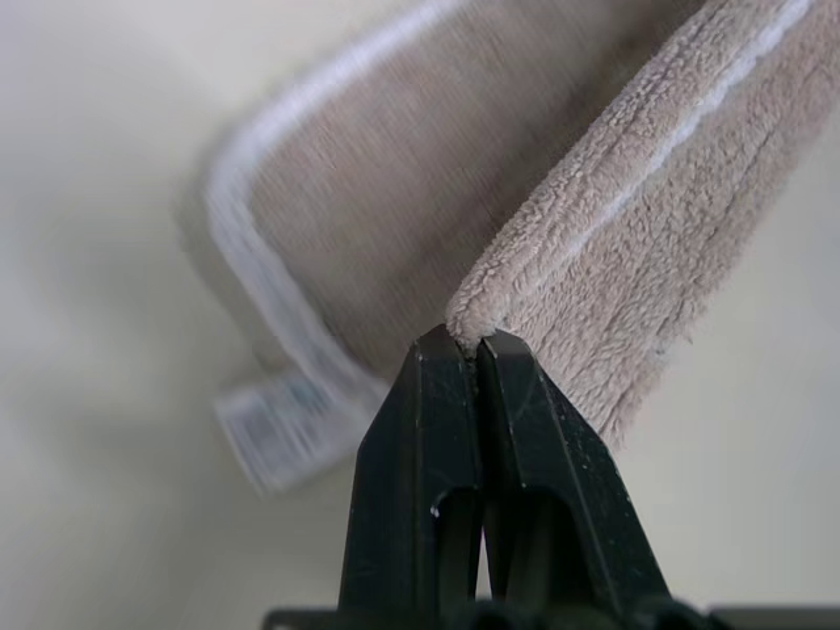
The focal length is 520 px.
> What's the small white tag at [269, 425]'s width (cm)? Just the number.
2.6
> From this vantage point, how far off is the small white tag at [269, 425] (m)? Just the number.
0.126
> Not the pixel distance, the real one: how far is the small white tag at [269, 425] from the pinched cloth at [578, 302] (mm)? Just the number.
78
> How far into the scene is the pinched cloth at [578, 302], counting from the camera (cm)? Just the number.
11.3
